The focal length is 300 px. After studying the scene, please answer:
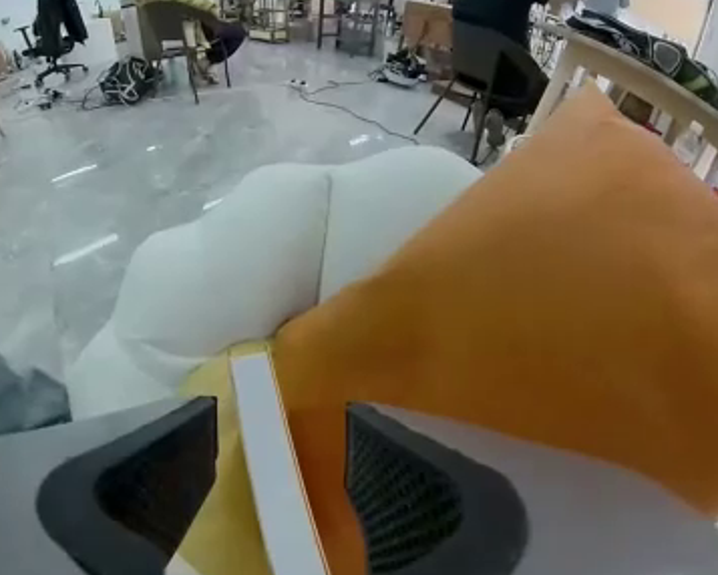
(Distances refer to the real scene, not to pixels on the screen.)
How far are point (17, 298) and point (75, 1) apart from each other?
363.8 centimetres

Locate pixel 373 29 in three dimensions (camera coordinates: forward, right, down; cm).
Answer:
(292.6, 32.9, -296.8)

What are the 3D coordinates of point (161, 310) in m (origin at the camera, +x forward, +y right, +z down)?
(0.376, -0.276, 0.039)

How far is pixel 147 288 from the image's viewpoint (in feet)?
1.236

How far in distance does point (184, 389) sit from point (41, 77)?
13.807 feet

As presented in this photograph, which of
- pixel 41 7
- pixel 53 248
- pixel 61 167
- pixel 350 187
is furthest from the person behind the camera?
pixel 41 7

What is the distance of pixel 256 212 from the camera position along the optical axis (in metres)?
0.424

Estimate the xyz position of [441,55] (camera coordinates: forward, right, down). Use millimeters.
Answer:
(2523, 907, -2167)

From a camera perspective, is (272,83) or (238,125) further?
(272,83)

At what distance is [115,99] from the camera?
4.901 ft

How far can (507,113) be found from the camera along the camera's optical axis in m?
1.604

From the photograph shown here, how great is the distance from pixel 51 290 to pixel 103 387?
0.601m

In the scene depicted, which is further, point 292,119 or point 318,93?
point 318,93

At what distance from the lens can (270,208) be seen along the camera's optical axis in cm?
42.8

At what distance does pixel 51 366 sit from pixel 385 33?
4314 mm

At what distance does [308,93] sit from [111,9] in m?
4.758

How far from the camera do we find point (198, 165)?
113.8 centimetres

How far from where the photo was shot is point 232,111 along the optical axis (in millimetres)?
1567

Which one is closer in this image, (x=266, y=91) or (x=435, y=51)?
(x=266, y=91)

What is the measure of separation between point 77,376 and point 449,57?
11.189 ft

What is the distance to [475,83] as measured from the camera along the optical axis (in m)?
1.348

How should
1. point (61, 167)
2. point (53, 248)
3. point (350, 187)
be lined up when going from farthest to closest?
point (61, 167), point (53, 248), point (350, 187)

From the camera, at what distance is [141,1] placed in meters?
1.030
